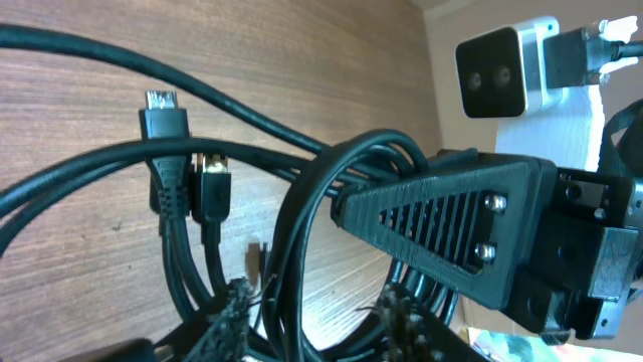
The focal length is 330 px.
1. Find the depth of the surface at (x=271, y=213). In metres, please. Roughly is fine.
0.38 metres
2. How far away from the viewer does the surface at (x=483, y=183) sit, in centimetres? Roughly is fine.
13 centimetres
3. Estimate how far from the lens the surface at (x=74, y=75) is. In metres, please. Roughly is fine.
0.25 metres
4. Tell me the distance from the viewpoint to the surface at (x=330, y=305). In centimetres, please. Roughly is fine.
44 centimetres
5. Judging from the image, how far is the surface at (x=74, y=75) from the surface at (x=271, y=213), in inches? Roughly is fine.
9 inches
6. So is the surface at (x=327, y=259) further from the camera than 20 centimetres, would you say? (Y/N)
Y
